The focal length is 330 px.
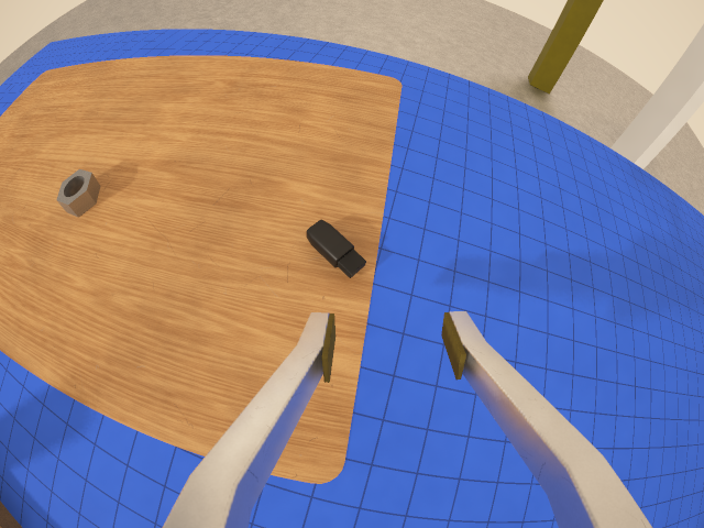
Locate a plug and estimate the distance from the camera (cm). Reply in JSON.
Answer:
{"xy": [334, 248], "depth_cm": 19.1}

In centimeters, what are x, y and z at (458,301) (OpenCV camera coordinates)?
(6.6, 2.4, 19.8)

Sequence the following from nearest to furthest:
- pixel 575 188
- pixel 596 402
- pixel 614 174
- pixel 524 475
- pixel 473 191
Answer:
pixel 524 475, pixel 596 402, pixel 473 191, pixel 575 188, pixel 614 174

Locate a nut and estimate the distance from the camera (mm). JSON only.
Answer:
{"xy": [84, 197], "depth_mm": 186}

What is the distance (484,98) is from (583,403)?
32.0 centimetres

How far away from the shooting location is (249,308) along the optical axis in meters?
0.180

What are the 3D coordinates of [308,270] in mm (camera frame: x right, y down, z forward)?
(-26, 4, 196)

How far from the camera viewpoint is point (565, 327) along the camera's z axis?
0.197m

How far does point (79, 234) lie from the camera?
186mm

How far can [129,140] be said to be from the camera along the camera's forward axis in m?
0.233

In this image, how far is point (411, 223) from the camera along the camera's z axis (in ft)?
0.725

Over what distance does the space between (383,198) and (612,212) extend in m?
0.251

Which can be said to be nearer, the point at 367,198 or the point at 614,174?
the point at 367,198

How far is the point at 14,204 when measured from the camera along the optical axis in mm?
189

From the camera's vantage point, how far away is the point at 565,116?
1.696 metres

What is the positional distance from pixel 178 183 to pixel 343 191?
0.124 metres

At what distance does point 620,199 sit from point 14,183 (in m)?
0.651

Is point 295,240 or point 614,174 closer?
point 295,240

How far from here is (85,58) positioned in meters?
0.308
